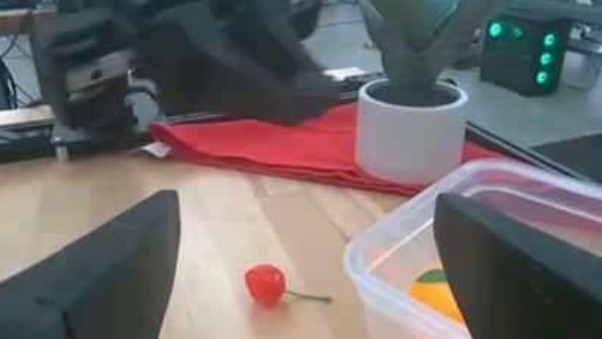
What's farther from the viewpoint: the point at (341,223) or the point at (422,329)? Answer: the point at (341,223)
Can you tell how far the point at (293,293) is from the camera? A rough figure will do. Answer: ~13 inches
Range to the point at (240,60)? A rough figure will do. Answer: ~9 inches
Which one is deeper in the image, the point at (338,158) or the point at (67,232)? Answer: the point at (338,158)
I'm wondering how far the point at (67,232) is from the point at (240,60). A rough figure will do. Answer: ~10 inches
